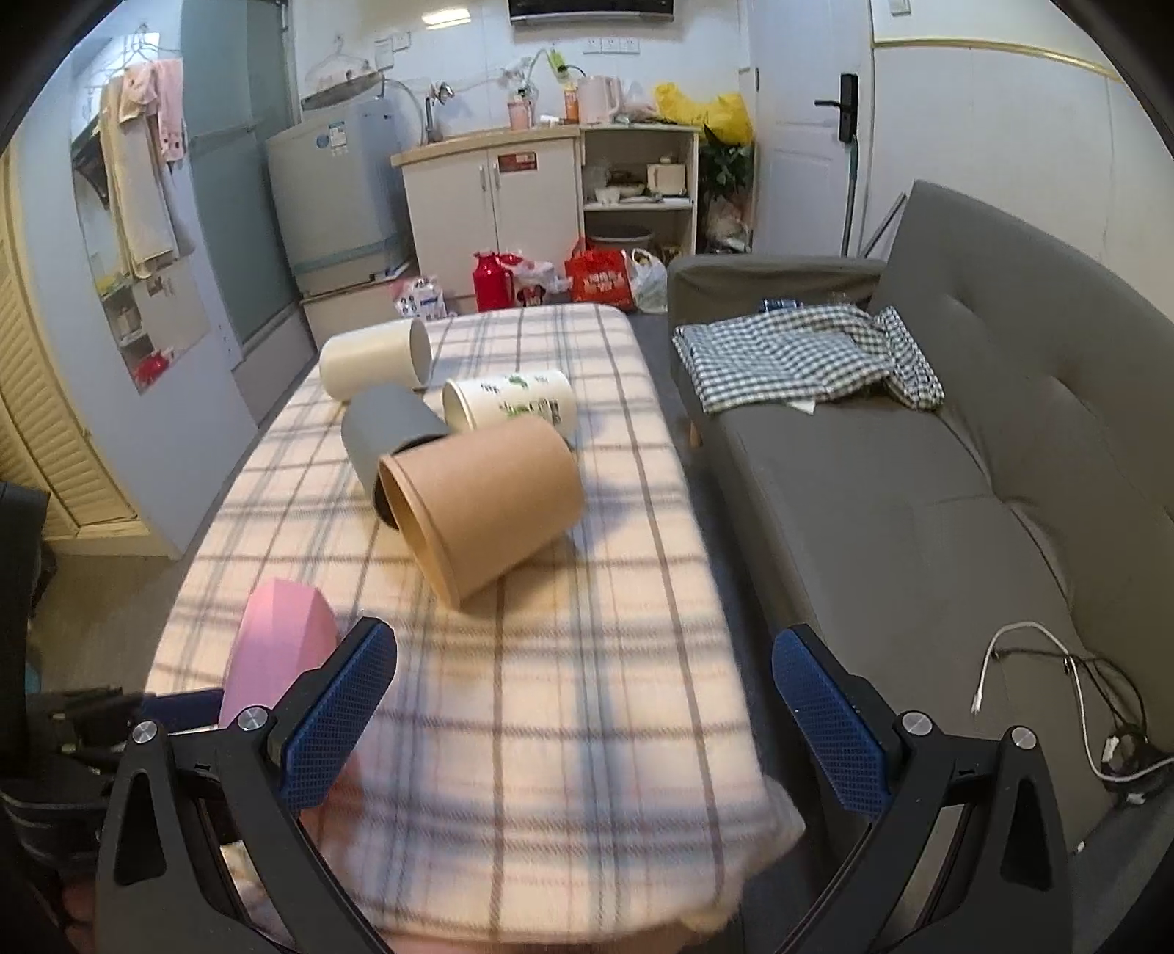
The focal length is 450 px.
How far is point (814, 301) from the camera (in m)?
0.92
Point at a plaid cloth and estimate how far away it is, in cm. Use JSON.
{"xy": [552, 773], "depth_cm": 17.7}
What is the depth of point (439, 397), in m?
0.41
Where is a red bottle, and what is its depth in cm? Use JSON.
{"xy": [491, 276], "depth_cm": 143.3}
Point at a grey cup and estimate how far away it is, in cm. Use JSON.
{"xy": [389, 419], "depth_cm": 26.6}
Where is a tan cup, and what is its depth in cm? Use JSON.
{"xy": [478, 501], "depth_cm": 20.7}
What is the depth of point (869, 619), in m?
0.43
